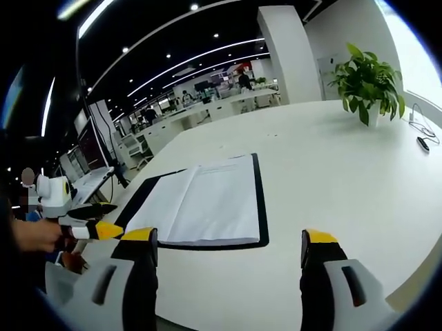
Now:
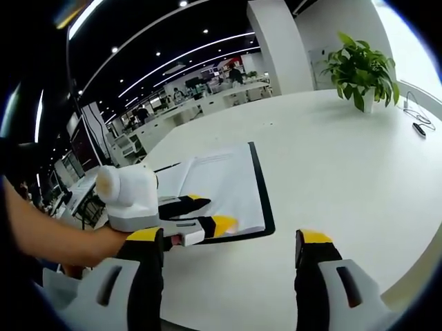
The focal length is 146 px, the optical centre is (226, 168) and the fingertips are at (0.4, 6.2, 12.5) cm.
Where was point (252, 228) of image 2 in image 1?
[248, 238]
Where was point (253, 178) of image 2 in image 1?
[253, 189]
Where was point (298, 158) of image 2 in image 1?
[299, 172]
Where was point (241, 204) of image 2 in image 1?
[240, 214]
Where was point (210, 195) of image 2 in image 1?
[212, 204]
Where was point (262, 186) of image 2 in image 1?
[261, 198]
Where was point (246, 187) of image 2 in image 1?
[246, 198]
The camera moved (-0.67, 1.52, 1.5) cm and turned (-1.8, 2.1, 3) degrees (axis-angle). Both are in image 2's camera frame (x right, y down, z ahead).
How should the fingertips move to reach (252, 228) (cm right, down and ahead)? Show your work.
Same point in image 1: (248, 238)
Lens distortion: small
Corrected for the turn = (248, 238) rotated by (1.8, -2.1, -3) degrees = (246, 231)
Disparity in x = 246 - 252 = -6 px, too small to triangulate
Depth ≈ 20.9 cm
Right of the camera ≈ 3.9 cm
Down from the camera ≈ 9.2 cm
Offset = (right, down, depth) - fingertips = (3.9, 9.2, 20.9) - (0.4, 6.2, 12.5) = (3.5, 3.0, 8.4) cm
Between the fingers? no
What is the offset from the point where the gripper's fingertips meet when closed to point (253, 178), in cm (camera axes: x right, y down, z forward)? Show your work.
Same point in image 1: (253, 189)
Lens distortion: small
Corrected for the turn = (253, 189) rotated by (1.8, -2.1, -3) degrees = (248, 183)
Disparity in x = 248 - 253 = -5 px, too small to triangulate
Depth ≈ 30.3 cm
Right of the camera = (x - centre x) * depth / focal length = (253 - 226) * 30.3 / 146 = 5.6 cm
Down from the camera = (y - centre y) * depth / focal length = (178 - 168) * 30.3 / 146 = 2.1 cm
Offset = (right, down, depth) - fingertips = (5.6, 2.1, 30.3) - (0.4, 6.2, 12.5) = (5.2, -4.1, 17.8) cm
Between the fingers? no
